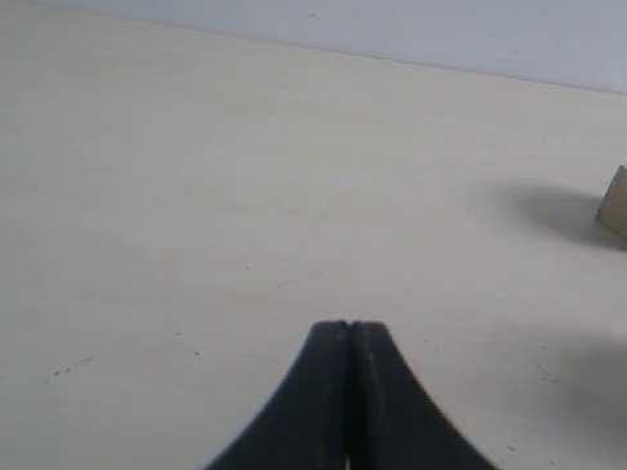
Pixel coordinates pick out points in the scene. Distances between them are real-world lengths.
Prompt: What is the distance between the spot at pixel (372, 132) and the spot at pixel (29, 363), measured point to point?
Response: Roughly 32.0 cm

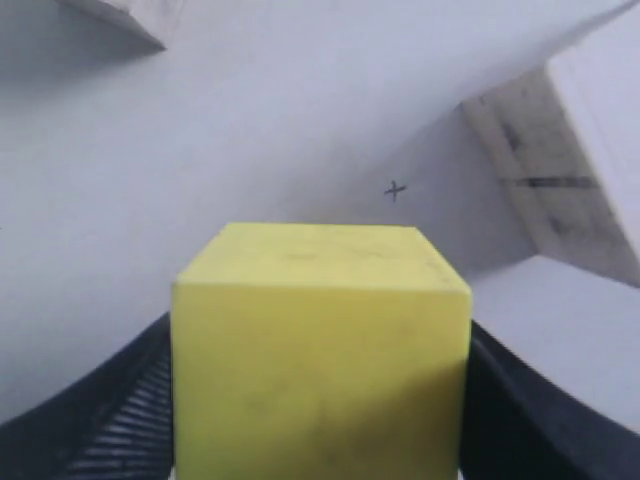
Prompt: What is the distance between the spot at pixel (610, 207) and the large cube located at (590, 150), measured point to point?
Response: Roughly 1.9 cm

